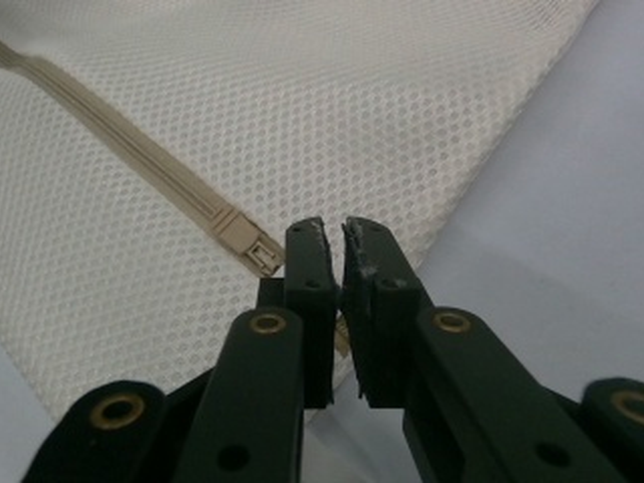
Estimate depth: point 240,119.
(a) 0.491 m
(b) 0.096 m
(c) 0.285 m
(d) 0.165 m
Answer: (d)
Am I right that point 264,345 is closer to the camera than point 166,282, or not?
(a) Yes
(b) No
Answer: (a)
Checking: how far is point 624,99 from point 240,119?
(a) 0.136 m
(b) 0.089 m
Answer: (a)
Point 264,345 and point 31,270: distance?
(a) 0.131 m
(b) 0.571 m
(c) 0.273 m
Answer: (a)
